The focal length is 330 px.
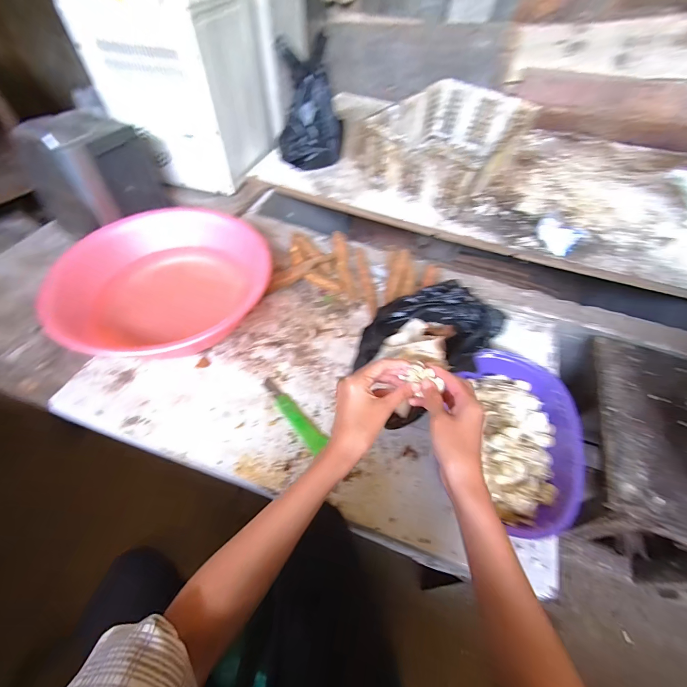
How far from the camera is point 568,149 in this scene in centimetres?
119.9

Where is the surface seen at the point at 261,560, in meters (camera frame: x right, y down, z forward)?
(-0.073, 0.193, 0.294)

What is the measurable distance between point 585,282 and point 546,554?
3.225 ft

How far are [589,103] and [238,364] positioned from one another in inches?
58.68

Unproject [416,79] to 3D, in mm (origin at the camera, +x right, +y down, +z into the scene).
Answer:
(281, -1015, 1267)

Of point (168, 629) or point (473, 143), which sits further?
point (473, 143)

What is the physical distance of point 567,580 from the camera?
37.33 inches

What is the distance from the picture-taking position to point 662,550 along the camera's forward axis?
0.824 metres

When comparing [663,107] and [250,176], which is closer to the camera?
[250,176]

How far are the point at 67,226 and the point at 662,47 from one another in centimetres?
180.7

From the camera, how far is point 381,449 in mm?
573

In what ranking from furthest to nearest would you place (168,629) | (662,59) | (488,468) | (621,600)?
(662,59)
(621,600)
(488,468)
(168,629)

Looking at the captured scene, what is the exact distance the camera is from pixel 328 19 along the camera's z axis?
4.145 feet

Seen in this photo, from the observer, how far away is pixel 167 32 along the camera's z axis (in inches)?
27.27

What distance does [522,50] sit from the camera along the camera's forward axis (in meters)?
1.132

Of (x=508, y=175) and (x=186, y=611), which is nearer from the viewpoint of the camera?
(x=186, y=611)

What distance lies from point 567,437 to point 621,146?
128.2 centimetres

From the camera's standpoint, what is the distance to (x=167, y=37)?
0.698 meters

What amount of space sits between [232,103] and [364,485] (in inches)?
38.86

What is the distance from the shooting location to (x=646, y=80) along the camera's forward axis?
1.099 meters

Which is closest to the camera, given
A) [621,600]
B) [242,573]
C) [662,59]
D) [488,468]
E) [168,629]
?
[168,629]

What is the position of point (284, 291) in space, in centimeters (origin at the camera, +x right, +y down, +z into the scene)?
(-14.2, -12.3, 78.6)

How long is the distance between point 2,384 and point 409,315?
805mm
